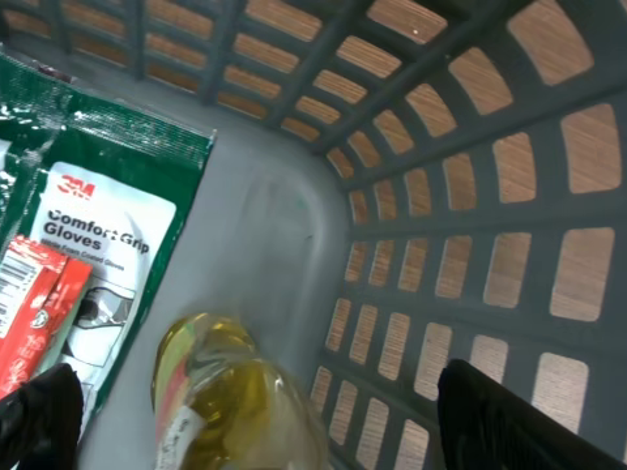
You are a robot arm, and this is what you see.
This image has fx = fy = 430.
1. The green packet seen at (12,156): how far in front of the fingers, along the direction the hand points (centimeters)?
Roughly 11.8 centimeters.
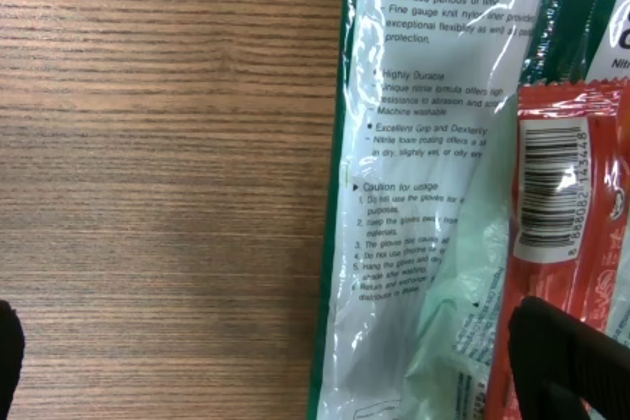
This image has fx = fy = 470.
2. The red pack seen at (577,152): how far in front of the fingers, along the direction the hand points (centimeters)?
Roughly 1.9 centimeters.
